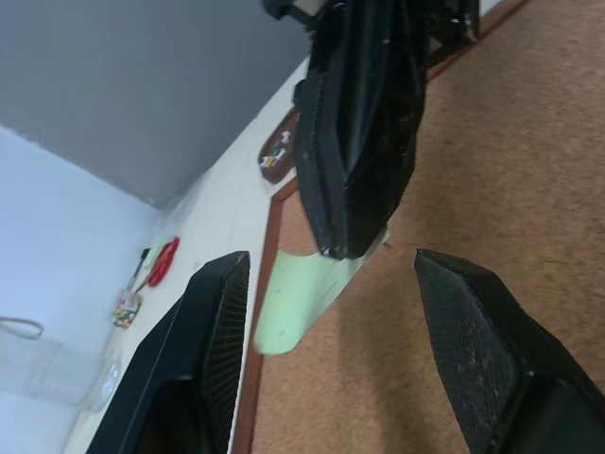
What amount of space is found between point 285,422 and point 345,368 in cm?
4.6

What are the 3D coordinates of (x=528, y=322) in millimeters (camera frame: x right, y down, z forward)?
(41, 16, 66)

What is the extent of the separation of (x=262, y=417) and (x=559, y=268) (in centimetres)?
16.2

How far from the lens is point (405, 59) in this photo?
0.311 feet

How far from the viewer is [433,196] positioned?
182mm

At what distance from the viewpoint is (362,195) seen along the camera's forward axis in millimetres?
89

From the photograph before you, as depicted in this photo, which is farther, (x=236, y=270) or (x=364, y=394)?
(x=364, y=394)

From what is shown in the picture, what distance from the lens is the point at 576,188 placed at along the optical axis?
0.421 ft

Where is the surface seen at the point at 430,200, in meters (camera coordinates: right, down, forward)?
(0.063, -0.015, 0.182)

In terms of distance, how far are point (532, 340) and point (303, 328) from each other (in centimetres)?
6.3

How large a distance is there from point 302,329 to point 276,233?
0.202 m

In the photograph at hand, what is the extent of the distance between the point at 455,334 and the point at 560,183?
0.091 metres

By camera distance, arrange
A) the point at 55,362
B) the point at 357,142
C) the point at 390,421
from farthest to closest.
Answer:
the point at 55,362 > the point at 390,421 > the point at 357,142

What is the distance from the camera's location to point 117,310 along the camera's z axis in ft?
2.056

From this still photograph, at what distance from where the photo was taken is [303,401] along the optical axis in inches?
7.25

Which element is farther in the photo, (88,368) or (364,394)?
(88,368)

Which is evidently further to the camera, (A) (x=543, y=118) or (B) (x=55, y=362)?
(B) (x=55, y=362)

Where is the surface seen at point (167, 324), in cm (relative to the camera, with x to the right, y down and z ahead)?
(-2.5, 1.7, 6.9)

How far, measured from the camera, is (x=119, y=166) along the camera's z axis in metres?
0.832

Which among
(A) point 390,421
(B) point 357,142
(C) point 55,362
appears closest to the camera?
(B) point 357,142

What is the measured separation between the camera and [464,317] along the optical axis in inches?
2.94

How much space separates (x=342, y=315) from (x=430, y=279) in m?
0.097

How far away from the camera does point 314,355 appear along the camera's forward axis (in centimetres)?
19.5
